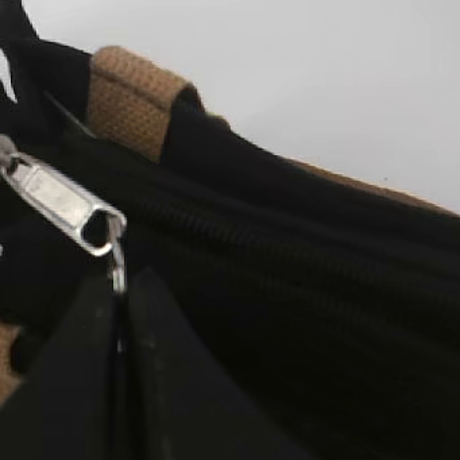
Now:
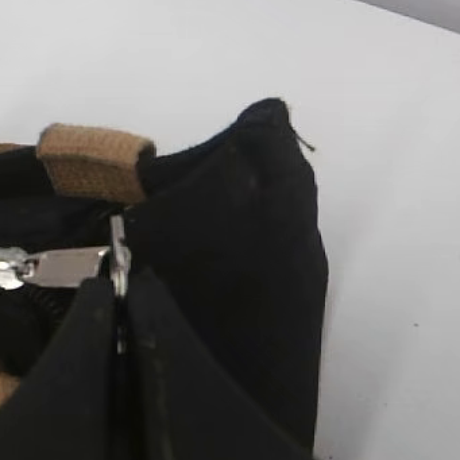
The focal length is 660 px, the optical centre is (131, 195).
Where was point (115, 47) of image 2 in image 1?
[382, 78]
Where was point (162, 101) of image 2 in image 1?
[429, 149]
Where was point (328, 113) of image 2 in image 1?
out of view
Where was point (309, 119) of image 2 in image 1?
out of view
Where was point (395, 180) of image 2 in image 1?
out of view
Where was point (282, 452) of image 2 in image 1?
on the gripper
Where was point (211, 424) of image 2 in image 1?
on the gripper
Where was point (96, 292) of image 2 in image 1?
on the gripper
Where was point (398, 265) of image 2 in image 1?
out of view
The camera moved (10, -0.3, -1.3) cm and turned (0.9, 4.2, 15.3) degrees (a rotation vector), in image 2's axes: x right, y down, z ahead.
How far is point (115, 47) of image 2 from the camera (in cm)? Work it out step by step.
Match in image 1: (382, 78)
Lens distortion: small
Corrected for the turn = (382, 78) rotated by (-0.9, -4.2, -15.3) degrees = (291, 37)
Shift in x = 291 - 115 = 176 px
Pixels from centre = 291 - 131 = 160 px
Depth = (focal length * move right - pixels from centre * move ahead) / shift = (660 * 10 - 160 * (-1.3)) / 176 = (6600 - (-208)) / 176 = 6808 / 176 = 38.7 cm
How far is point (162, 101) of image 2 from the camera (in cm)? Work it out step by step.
Match in image 1: (429, 149)
Lens distortion: small
Corrected for the turn = (429, 149) rotated by (-0.9, -4.2, -15.3) degrees = (352, 92)
Shift in x = 352 - 162 = 190 px
Pixels from centre = 352 - 131 = 221 px
Depth = (focal length * move right - pixels from centre * move ahead) / shift = (660 * 10 - 221 * (-1.3)) / 190 = (6600 - (-287.3)) / 190 = 6887.3 / 190 = 36.2 cm
